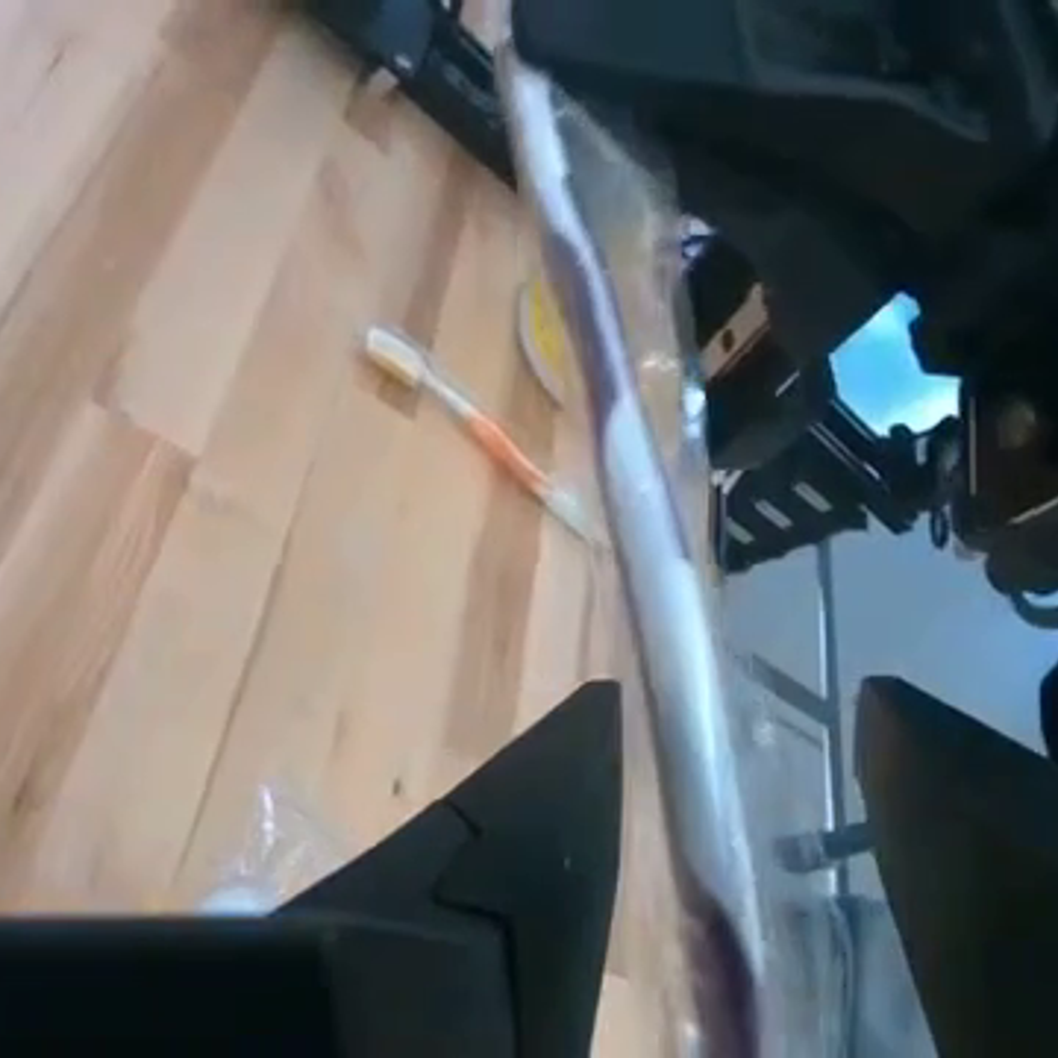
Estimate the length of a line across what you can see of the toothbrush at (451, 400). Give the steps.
Actual size ≈ 15.5 cm
Edges: (368, 330), (586, 514)
Apparent size = √((586 − 368)² + (514 − 330)²) = 285 px
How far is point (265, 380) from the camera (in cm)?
41.3
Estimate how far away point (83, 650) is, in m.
0.317
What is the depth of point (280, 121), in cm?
47.3
